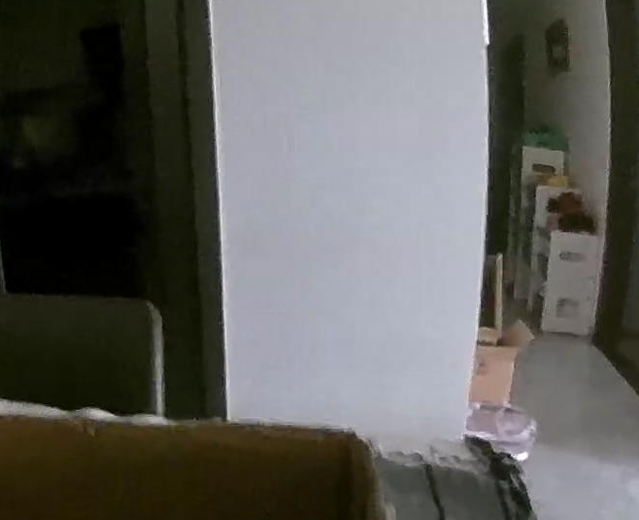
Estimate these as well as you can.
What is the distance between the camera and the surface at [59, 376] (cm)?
67.5 cm
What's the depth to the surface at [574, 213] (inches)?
133.7 in
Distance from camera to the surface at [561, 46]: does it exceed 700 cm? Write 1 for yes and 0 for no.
0
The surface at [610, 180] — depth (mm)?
3019 mm
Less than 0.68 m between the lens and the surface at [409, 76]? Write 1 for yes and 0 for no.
0
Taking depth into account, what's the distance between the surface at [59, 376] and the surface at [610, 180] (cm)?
309.8 cm
